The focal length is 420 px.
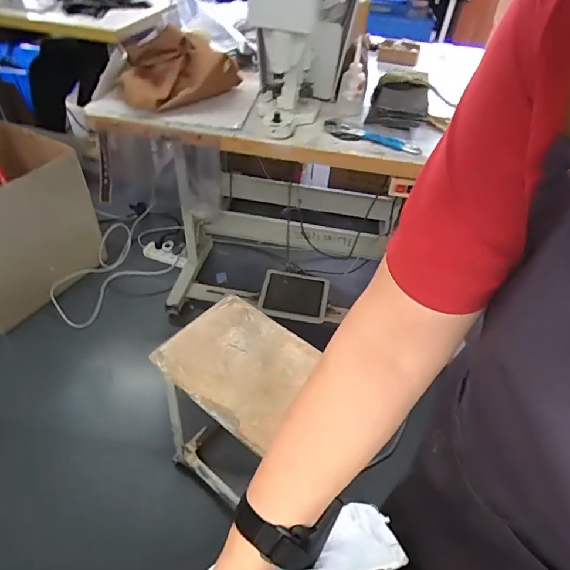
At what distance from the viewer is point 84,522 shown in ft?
4.145

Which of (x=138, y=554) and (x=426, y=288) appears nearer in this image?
(x=426, y=288)

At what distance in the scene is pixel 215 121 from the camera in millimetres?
1067

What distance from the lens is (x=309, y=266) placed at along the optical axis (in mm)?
1830

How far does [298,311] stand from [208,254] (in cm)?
46.9

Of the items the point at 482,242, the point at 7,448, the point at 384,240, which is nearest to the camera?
the point at 482,242

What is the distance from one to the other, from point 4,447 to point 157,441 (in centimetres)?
44.2

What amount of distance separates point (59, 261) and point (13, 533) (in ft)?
2.760

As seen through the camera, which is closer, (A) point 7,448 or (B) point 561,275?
(B) point 561,275

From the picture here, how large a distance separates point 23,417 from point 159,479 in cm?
47.2

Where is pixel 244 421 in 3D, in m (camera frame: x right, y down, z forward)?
(-0.073, 0.250, 0.760)

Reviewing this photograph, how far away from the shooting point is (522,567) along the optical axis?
1.371ft

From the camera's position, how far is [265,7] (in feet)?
2.526

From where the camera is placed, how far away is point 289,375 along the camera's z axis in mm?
836

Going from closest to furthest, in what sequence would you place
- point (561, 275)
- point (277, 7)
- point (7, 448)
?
point (561, 275), point (277, 7), point (7, 448)

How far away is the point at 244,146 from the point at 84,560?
4.120 feet

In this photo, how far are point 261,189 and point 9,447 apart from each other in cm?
126.5

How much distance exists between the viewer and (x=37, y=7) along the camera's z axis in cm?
133.9

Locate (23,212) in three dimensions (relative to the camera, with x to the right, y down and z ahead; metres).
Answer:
(-0.823, -0.228, 1.310)

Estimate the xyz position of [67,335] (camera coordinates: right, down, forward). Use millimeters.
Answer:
(-757, 175, 1452)

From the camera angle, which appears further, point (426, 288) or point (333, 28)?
point (333, 28)

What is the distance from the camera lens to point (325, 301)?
151.1 cm

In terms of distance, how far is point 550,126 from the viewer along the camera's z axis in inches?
7.65
